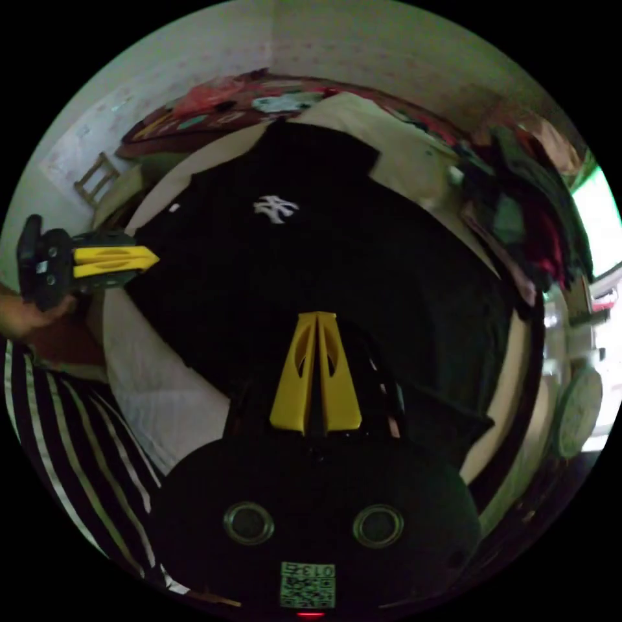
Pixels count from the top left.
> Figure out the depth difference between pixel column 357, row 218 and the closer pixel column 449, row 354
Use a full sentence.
From the camera, pixel column 357, row 218 is more distant than pixel column 449, row 354 by 1.8 in.
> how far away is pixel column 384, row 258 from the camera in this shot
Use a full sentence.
The camera is separated from pixel column 384, row 258 by 12.6 in.
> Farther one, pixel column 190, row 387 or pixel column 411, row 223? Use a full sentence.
Of the two, pixel column 190, row 387 and pixel column 411, row 223, the farther is pixel column 411, row 223.
